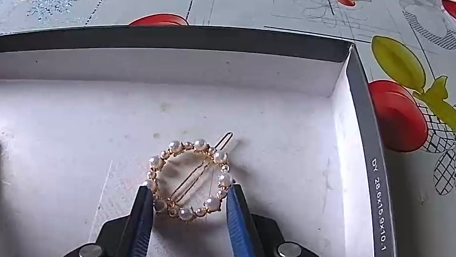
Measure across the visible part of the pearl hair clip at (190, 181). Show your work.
Real size ≈ 3.6 cm
Opposite edges: (184, 141), (196, 217)
Size in the image = √((196 − 184)² + (217 − 141)²) = 77 px
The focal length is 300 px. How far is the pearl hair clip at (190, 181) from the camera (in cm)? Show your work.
Depth = focal length × real size ÷ size in the image = 300 × 3.6 ÷ 77 = 14.0 cm
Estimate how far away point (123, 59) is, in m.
0.162
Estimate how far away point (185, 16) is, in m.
0.214
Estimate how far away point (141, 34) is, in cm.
14.8
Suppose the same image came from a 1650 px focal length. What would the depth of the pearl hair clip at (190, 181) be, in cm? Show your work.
Depth = focal length × real size ÷ size in the image = 1650 × 3.6 ÷ 77 = 77.1 cm
